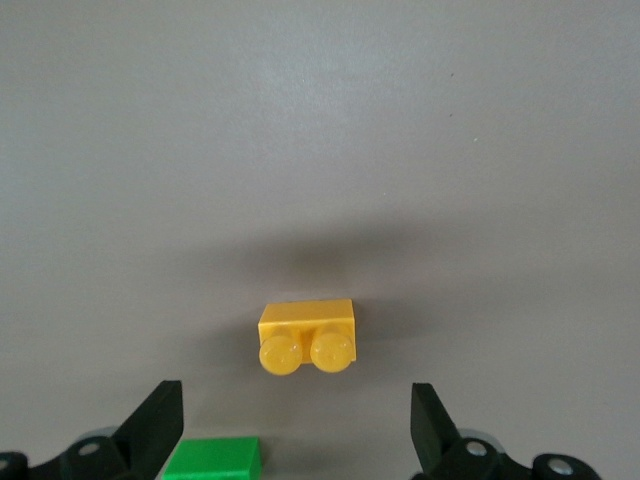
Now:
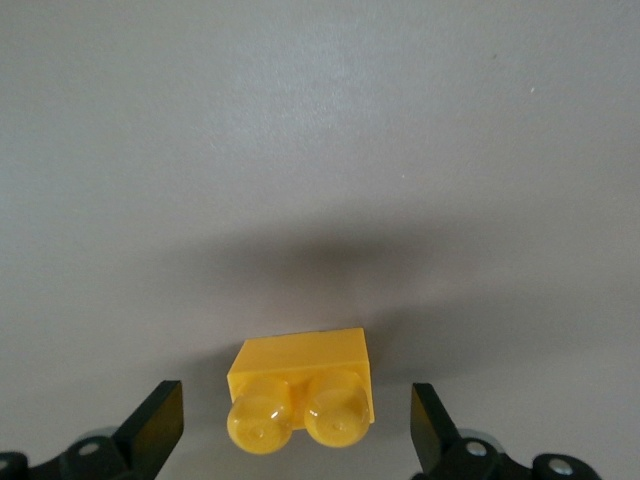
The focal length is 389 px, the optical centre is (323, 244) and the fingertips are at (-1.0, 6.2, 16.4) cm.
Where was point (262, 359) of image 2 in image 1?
[280, 315]
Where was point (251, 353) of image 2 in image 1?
[272, 311]
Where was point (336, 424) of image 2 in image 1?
[331, 356]
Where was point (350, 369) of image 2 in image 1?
[341, 323]
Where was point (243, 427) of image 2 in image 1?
[270, 356]
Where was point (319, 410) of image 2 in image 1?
[319, 348]
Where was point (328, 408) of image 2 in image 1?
[326, 346]
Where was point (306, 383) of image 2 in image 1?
[311, 331]
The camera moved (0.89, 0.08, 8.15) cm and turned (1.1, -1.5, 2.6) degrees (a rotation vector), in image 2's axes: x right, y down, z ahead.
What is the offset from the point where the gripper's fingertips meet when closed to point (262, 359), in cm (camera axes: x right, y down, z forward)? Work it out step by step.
In image 1: (280, 315)
Lens distortion: small
With the camera's turn undone = (280, 315) rotated by (-1.1, 1.5, -2.6) degrees = (294, 324)
Disparity in y = 324 − 359 = -35 px
Pixels from centre = 324 − 244 = 80 px
Depth = (focal length × move down − pixels from centre × move ahead) / disparity = (389 × 0.08 − 80 × 8.15) / (-35) = (31.12 − 652) / (-35) = -620.88 / (-35) = 17.7 cm
Right of the camera = (x − centre x) × depth / focal length = (262 − 323) × 17.7 / 389 = -2.8 cm
Down from the camera = (y − centre y) × depth / focal length = (359 − 244) × 17.7 / 389 = 5.2 cm
Offset = (right, down, depth) − fingertips = (-2.8, 5.2, 17.7) − (-1.0, 6.2, 16.4) = (-1.8, -1.0, 1.3) cm
Would closing now pinch that exact spot? maybe
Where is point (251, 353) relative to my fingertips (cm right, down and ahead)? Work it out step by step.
In image 1: (272, 311)
Lens distortion: small
With the camera's turn undone = (272, 311) rotated by (-1.1, 1.5, -2.6) degrees = (285, 321)
Disparity in x = 285 − 251 = 34 px
Pixels from centre = 285 − 323 = -38 px
Depth = (focal length × move right − pixels from centre × move ahead) / disparity = (389 × 0.89 − (-38) × 8.15) / 34 = (346.21 − (-309.7)) / 34 = 655.91 / 34 = 19.3 cm
Right of the camera = (x − centre x) × depth / focal length = (251 − 323) × 19.3 / 389 = -3.6 cm
Down from the camera = (y − centre y) × depth / focal length = (353 − 244) × 19.3 / 389 = 5.4 cm
Offset = (right, down, depth) − fingertips = (-3.6, 5.4, 19.3) − (-1.0, 6.2, 16.4) = (-2.6, -0.8, 2.9) cm
Would closing now pinch that exact spot? no
